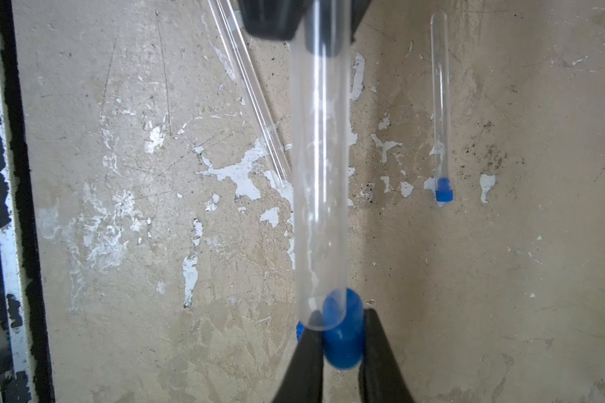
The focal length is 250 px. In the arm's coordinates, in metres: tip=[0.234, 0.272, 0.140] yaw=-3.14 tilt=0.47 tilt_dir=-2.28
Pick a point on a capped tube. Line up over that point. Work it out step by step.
Capped tube: at (440, 95)
Where the gripper would land: (341, 325)
Gap right in the image ≈ 0.137 m
Gap up in the image ≈ 0.110 m
Image right, in the arm's axes = (cos(yaw), sin(yaw)) = (cos(-3.14), sin(-3.14)) = (-1.000, -0.002)
Image up, in the arm's axes = (-sin(yaw), cos(yaw)) = (0.002, -1.000)
Move = gap right × image right + gap up × image up = 0.137 × (-1.000, -0.002) + 0.110 × (0.002, -1.000) = (-0.137, -0.110) m
Goal = tip + move = (0.234, 0.272) + (-0.137, -0.110) = (0.097, 0.162) m
Distance to move = √((-0.137)² + (-0.110)²) = 0.176 m
Already lined up (within 0.02 m)? 0.176 ≥ 0.02, so no
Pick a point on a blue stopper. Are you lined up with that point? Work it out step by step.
Blue stopper: at (343, 342)
Where the gripper would land: (341, 325)
Gap right in the image ≈ -0.004 m
Gap up in the image ≈ 0.005 m, ignoring height (the point only appears below the landing spot because of the viewpoint)
Image right, in the arm's axes = (cos(yaw), sin(yaw)) = (cos(-3.14), sin(-3.14)) = (-1.000, -0.002)
Image up, in the arm's axes = (-sin(yaw), cos(yaw)) = (0.002, -1.000)
Move = gap right × image right + gap up × image up = -0.004 × (-1.000, -0.002) + 0.005 × (0.002, -1.000) = (0.004, -0.005) m
Goal = tip + move = (0.234, 0.272) + (0.004, -0.005) = (0.238, 0.267) m
Distance to move = √(0.004² + (-0.005)²) = 0.006 m
Lined up (within 0.02 m)? 0.006 < 0.02, so yes
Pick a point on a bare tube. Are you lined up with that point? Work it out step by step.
Bare tube: at (248, 75)
Where the gripper would land: (341, 325)
Gap right in the image ≈ -0.034 m
Gap up in the image ≈ 0.114 m
Image right, in the arm's axes = (cos(yaw), sin(yaw)) = (cos(-3.14), sin(-3.14)) = (-1.000, -0.002)
Image up, in the arm's axes = (-sin(yaw), cos(yaw)) = (0.002, -1.000)
Move = gap right × image right + gap up × image up = -0.034 × (-1.000, -0.002) + 0.114 × (0.002, -1.000) = (0.034, -0.114) m
Goal = tip + move = (0.234, 0.272) + (0.034, -0.114) = (0.268, 0.158) m
Distance to move = √(0.034² + (-0.114)²) = 0.119 m
Lined up (within 0.02 m)? 0.119 ≥ 0.02, so no
